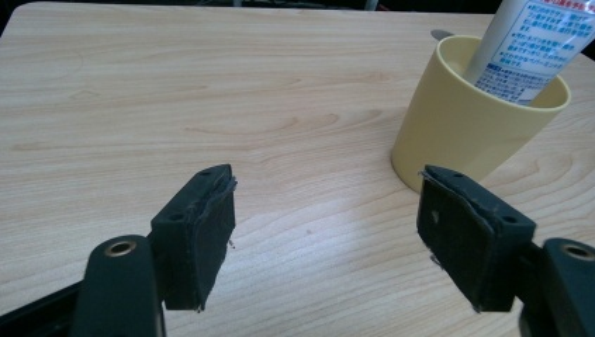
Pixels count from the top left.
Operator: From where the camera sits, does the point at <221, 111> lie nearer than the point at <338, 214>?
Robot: no
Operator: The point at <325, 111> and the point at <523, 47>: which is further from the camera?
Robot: point at <325, 111>
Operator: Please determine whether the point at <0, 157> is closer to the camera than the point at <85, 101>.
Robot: yes
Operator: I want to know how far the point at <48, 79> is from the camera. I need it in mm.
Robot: 268
